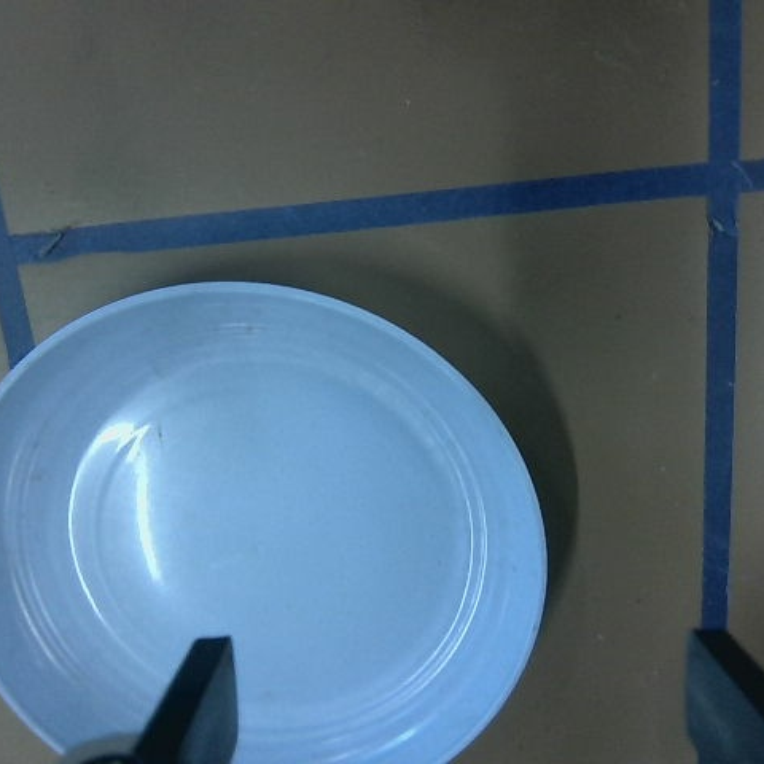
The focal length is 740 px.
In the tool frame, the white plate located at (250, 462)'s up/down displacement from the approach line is two centimetres up.
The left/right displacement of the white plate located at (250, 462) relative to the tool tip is six centimetres left.
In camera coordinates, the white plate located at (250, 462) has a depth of twenty-six centimetres.
